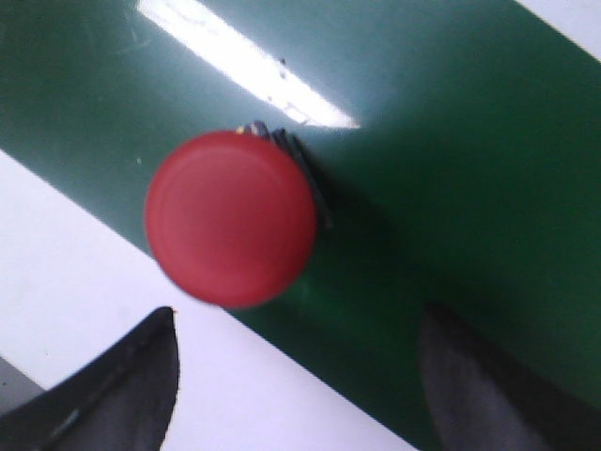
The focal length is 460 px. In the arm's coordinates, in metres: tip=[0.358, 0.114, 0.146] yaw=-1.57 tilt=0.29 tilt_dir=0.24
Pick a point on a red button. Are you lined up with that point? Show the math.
Red button: pixel (230, 221)
Spot straight below the gripper: (319, 284)
Error right in the picture ~ -0.016 m
Error up in the picture ~ 0.032 m
Picture right, in the arm's axes = (cos(yaw), sin(yaw)) = (cos(-1.57), sin(-1.57)) = (0.001, -1.000)
Picture up, in the arm's axes = (-sin(yaw), cos(yaw)) = (1.000, 0.001)
Move = error right * picture right + error up * picture up = -0.016 * (0.001, -1.000) + 0.032 * (1.000, 0.001) = (0.032, 0.016) m
New position = tip + move = (0.358, 0.114) + (0.032, 0.016) = (0.390, 0.130) m
Length of the move = sqrt(0.032**2 + 0.016**2) = 0.036 m
Lined up (within 0.02 m)? 0.036 >= 0.02, so no
